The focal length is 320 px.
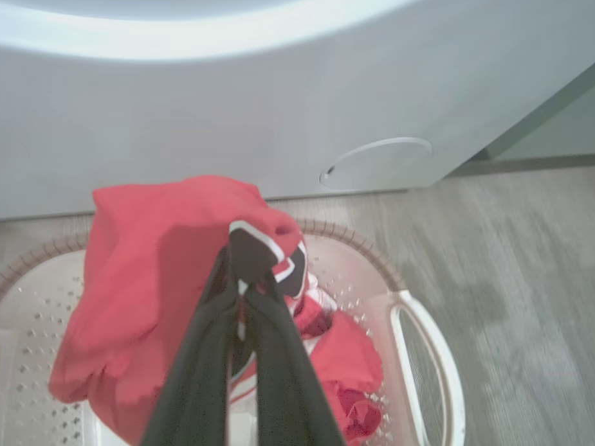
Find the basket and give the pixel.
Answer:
(424, 328)

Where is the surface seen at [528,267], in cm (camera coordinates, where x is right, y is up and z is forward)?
(31.2, -6.0, 47.2)

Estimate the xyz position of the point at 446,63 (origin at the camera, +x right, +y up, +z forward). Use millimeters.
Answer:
(95, 103, 214)

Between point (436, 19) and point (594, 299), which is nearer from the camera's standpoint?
point (436, 19)

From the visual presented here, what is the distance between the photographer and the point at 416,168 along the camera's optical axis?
0.374 metres

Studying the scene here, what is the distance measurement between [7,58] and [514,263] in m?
0.572

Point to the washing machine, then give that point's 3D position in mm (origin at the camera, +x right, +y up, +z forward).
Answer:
(163, 116), at (-94, 76, 212)

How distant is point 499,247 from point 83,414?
53.9 centimetres

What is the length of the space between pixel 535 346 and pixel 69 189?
57.4 cm

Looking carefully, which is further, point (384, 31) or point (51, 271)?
point (51, 271)

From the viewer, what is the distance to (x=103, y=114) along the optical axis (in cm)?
19.6

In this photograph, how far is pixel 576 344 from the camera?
446 mm

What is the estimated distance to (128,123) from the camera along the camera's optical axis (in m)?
0.212

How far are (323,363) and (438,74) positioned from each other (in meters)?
0.226

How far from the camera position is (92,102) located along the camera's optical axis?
0.605 ft

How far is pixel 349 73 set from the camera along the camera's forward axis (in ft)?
0.678

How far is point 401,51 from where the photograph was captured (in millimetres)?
196

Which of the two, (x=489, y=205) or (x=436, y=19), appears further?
(x=489, y=205)

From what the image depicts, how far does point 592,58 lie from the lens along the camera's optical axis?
234mm

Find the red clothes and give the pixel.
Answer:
(149, 263)
